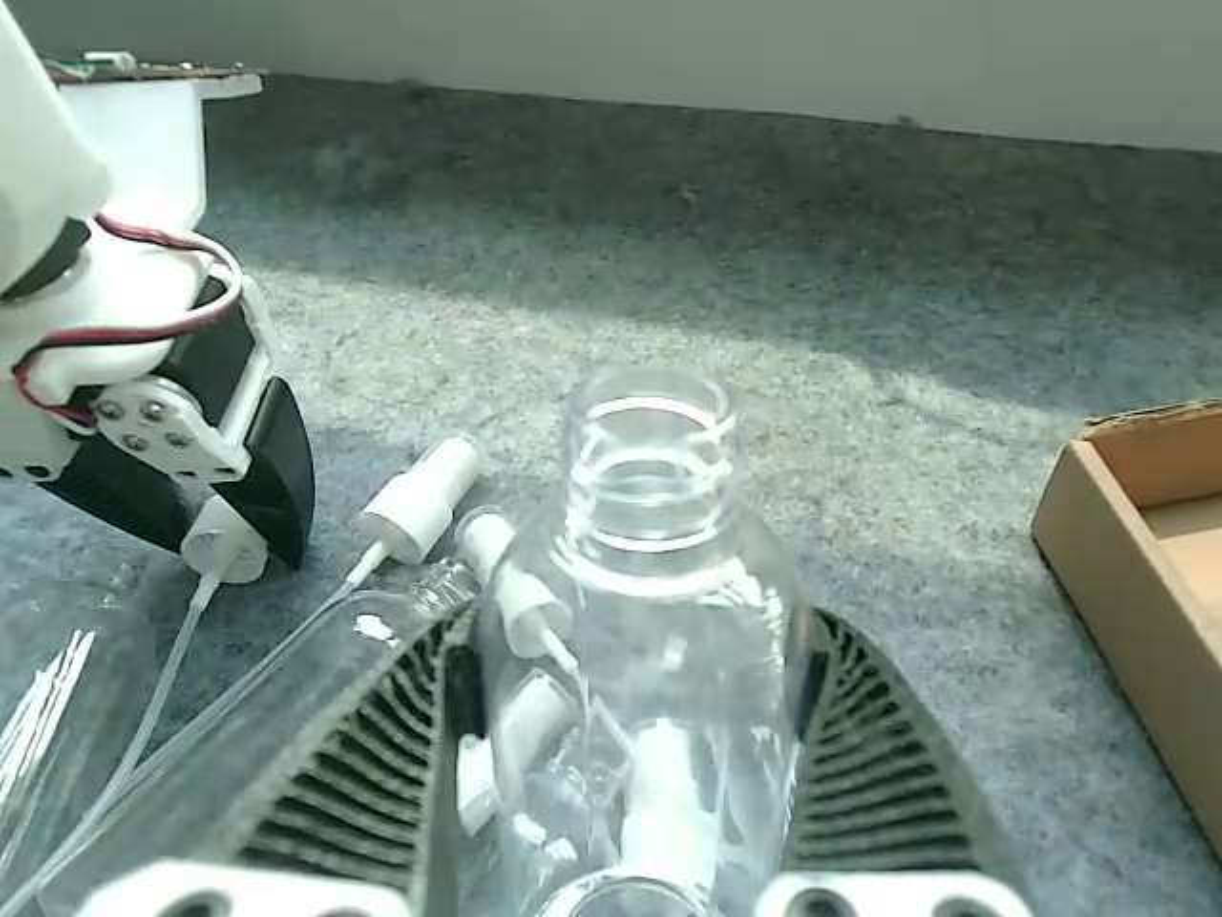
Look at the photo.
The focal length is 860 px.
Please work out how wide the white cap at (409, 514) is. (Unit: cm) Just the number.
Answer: 1.9
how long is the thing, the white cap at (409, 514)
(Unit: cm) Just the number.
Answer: 4.4
